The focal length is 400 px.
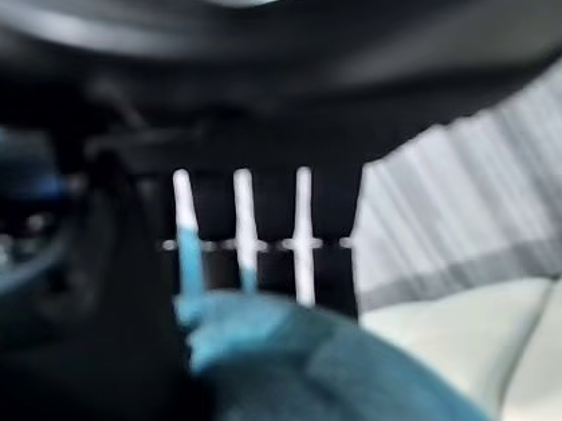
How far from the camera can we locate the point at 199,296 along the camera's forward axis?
0.11 metres

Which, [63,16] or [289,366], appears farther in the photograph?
[289,366]

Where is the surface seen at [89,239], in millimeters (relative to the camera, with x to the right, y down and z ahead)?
(-25, 4, 52)

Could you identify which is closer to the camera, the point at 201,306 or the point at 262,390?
the point at 262,390

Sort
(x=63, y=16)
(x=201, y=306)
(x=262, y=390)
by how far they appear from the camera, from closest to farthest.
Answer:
(x=63, y=16) < (x=262, y=390) < (x=201, y=306)

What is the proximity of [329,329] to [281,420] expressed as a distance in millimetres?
25

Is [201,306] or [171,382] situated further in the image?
[201,306]

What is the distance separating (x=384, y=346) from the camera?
8.8 centimetres

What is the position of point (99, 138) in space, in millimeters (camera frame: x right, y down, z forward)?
(-27, -11, 61)

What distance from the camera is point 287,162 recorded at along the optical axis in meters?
0.08

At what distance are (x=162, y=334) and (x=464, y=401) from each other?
0.06m

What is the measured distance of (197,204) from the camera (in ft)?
0.35

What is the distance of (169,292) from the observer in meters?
0.07

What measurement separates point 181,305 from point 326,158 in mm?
47

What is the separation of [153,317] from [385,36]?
51 millimetres

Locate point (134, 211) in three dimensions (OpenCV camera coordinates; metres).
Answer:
(-0.023, 0.000, 0.062)

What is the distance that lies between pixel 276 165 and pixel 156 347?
0.04 m

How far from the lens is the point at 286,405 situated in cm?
7.1

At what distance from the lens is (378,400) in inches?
2.94

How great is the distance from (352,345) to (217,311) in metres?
0.03

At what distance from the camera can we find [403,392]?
0.251 feet

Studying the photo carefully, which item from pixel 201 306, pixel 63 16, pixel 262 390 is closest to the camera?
pixel 63 16

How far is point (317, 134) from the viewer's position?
65 mm
